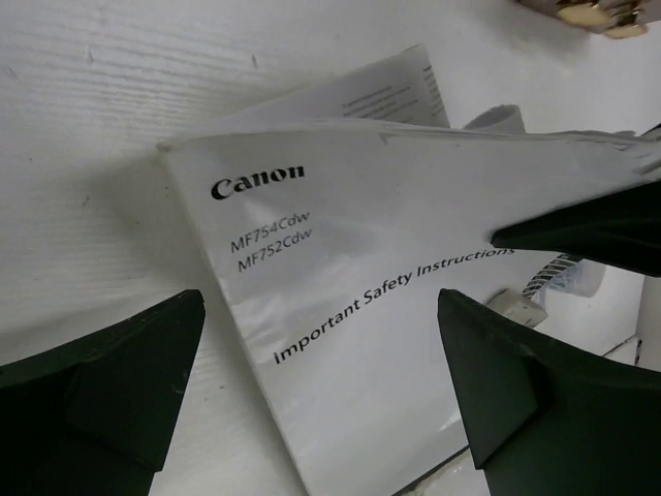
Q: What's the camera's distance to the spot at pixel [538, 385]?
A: 75 millimetres
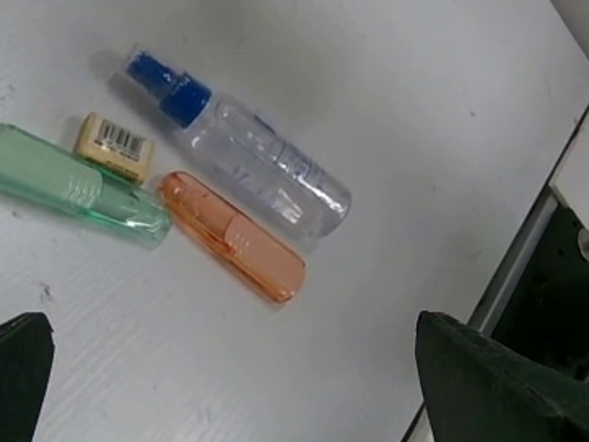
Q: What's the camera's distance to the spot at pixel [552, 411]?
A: 85 millimetres
